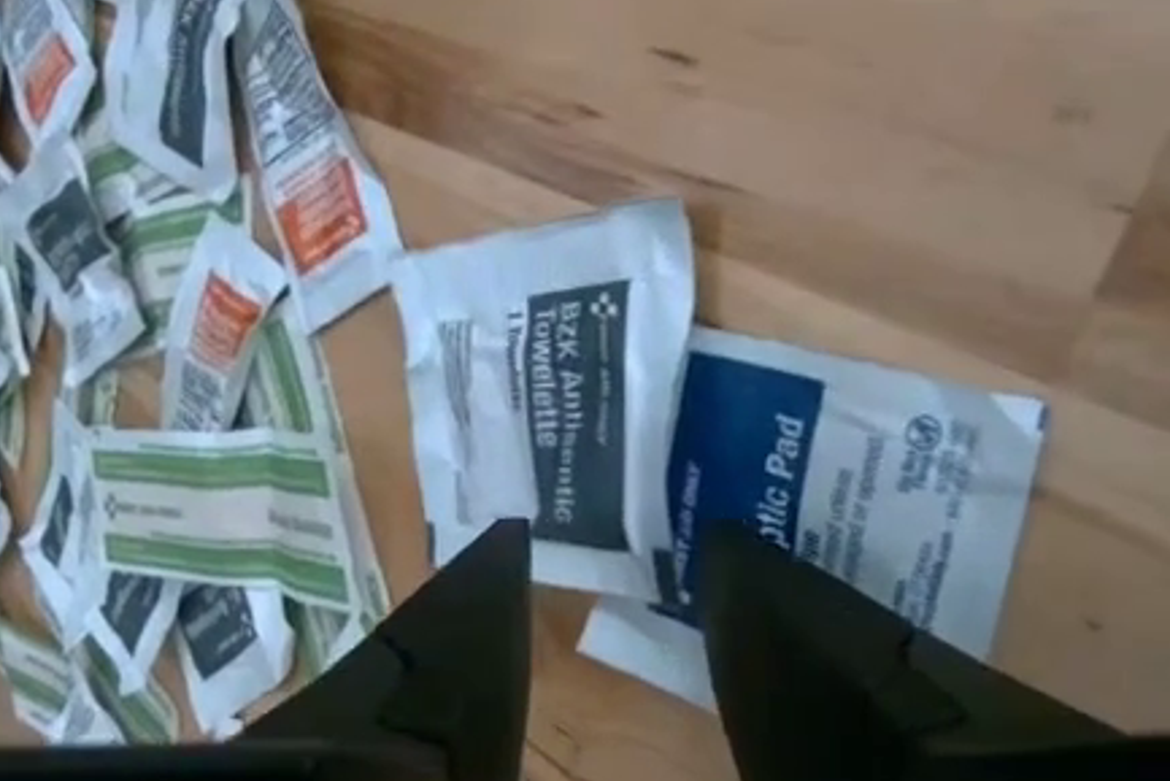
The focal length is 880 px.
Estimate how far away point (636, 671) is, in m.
0.124
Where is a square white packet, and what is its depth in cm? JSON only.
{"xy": [49, 63], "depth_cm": 22.8}
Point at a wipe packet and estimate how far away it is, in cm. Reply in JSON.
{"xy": [325, 198], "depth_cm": 16.2}
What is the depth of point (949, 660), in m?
0.067
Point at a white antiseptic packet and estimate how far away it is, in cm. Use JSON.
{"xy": [547, 309], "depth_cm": 12.9}
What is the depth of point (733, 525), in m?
0.103
